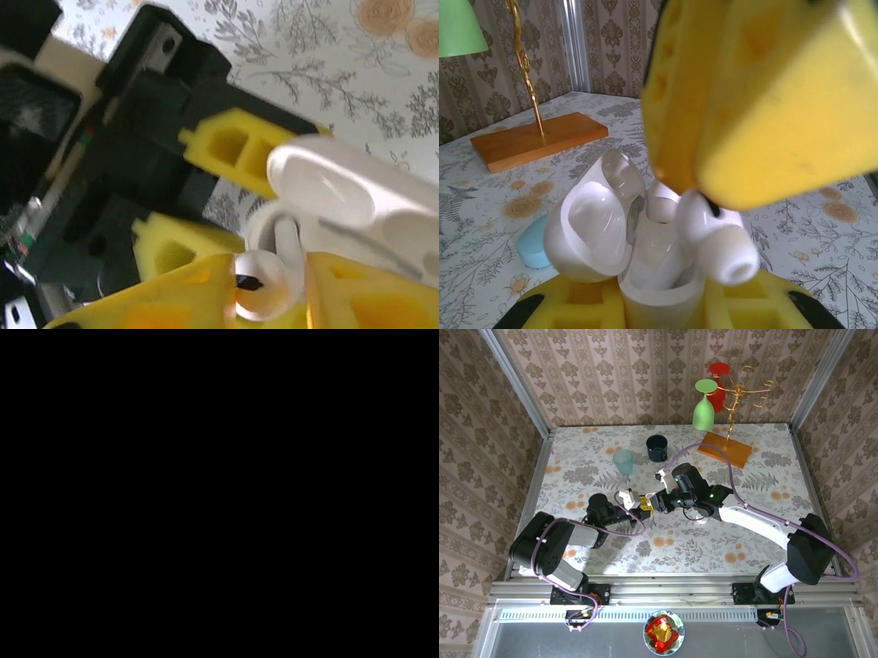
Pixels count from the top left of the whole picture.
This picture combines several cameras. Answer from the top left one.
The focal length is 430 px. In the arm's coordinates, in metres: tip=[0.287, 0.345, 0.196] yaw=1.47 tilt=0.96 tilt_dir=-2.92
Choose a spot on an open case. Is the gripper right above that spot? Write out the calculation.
Open case: pixel (393, 227)
Spot straight below the gripper: (296, 278)
Gap right in the picture ~ 0.026 m
Gap up in the picture ~ 0.009 m
Picture right, in the arm's axes = (cos(yaw), sin(yaw)) = (cos(1.47), sin(1.47)) = (0.101, 0.995)
Picture up, in the arm's axes = (-sin(yaw), cos(yaw)) = (-0.995, 0.101)
Move = gap right * picture right + gap up * picture up = 0.026 * (0.101, 0.995) + 0.009 * (-0.995, 0.101) = (-0.006, 0.027) m
New position = tip + move = (0.287, 0.345) + (-0.006, 0.027) = (0.281, 0.372) m
Length of the move = sqrt((-0.006)**2 + 0.027**2) = 0.028 m
Lined up (within 0.02 m)? 0.028 >= 0.02, so no
